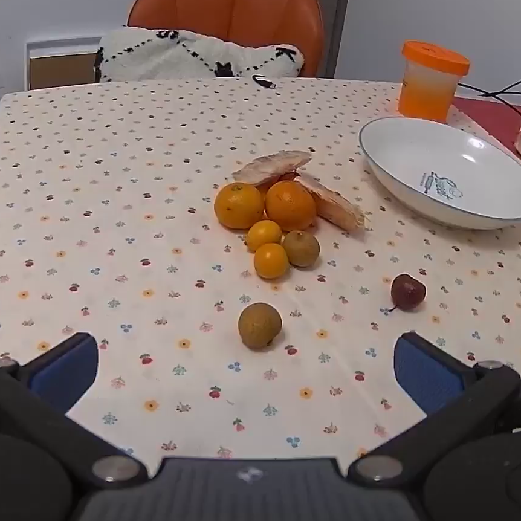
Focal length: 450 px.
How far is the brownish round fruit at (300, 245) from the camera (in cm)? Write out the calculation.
Actual size ≈ 2.9 cm
Endpoints: (293, 230), (311, 266)
Size in the image = √((311 − 293)² + (266 − 230)²) = 40 px
Depth = focal length × actual size / size in the image = 450 × 2.9 / 40 = 32.6 cm
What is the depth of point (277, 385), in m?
0.248
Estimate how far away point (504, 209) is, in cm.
41.5
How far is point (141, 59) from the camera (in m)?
0.911
